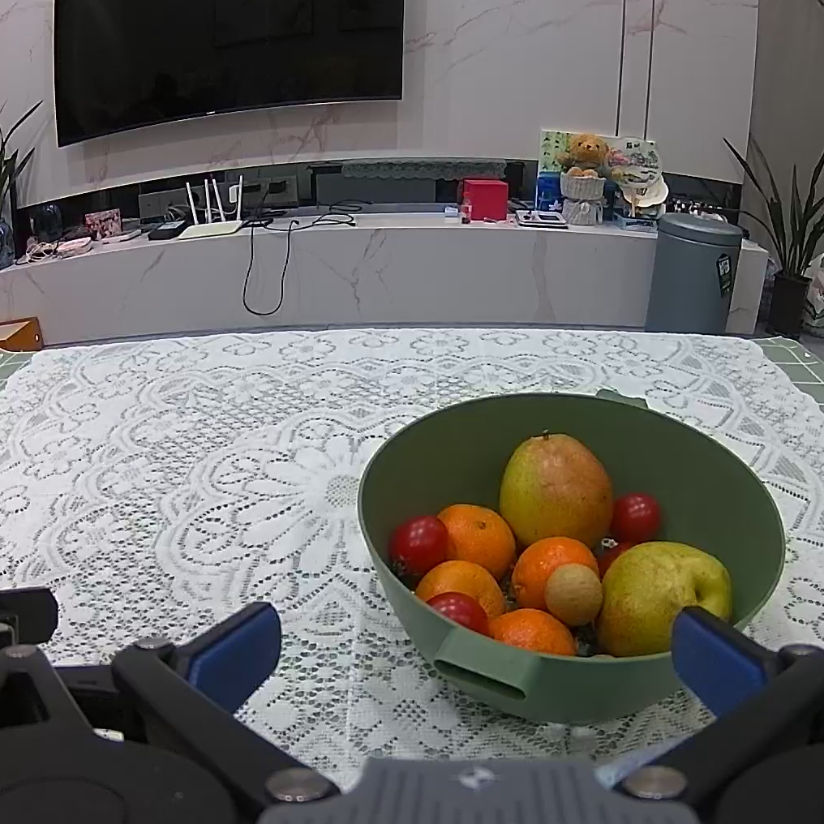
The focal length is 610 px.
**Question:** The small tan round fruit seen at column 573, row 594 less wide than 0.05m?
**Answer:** yes

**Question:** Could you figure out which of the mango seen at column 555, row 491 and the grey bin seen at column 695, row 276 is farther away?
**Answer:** the grey bin

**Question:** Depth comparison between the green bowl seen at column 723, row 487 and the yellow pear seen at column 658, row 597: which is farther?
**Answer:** the green bowl

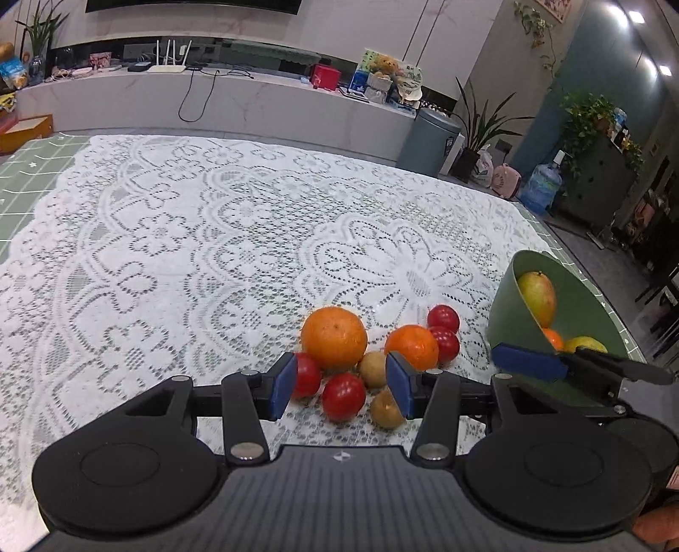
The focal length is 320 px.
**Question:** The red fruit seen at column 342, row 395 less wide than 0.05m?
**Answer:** yes

